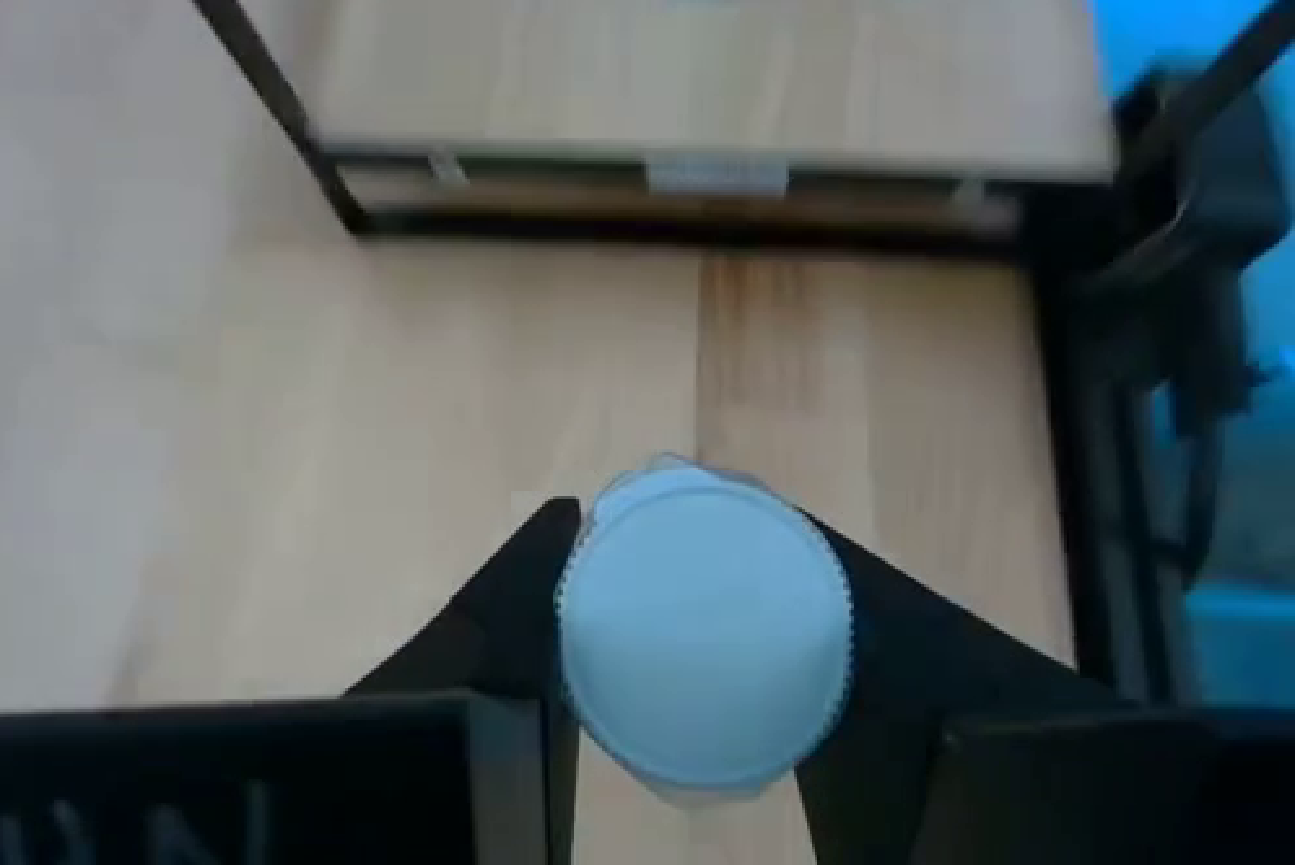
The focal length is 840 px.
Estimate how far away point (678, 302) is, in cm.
24.1
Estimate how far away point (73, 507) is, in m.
0.221
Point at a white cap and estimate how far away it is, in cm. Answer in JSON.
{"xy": [707, 609], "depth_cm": 6.9}
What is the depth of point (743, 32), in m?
0.217
